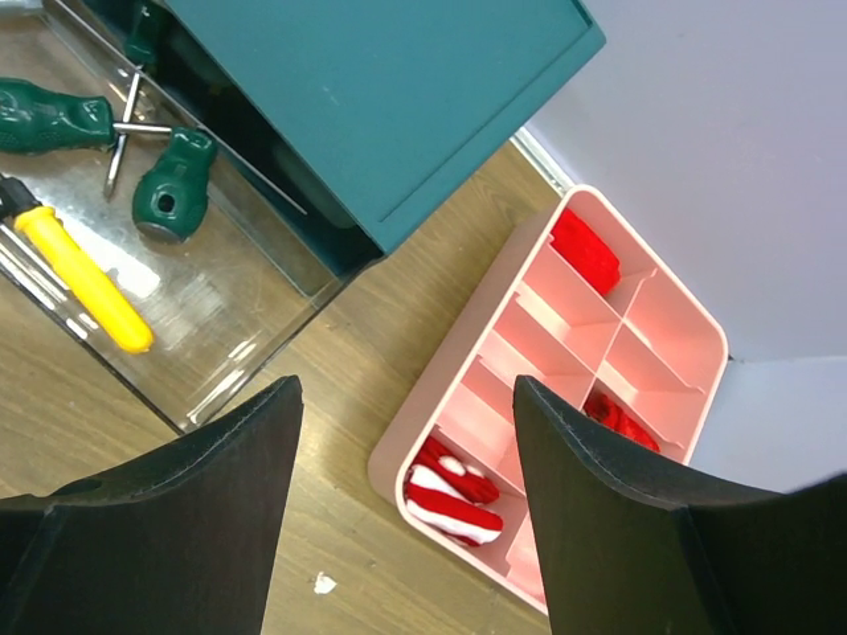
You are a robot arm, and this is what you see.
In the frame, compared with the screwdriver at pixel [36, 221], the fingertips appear lower.
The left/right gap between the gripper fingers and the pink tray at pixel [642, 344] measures 0.203 metres to the right.
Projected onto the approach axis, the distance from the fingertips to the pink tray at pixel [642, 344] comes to 0.204 metres.
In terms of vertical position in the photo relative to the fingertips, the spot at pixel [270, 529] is further down.
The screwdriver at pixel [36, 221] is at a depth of 0.244 metres.
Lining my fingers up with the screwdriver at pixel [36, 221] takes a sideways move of 0.179 metres to the left.
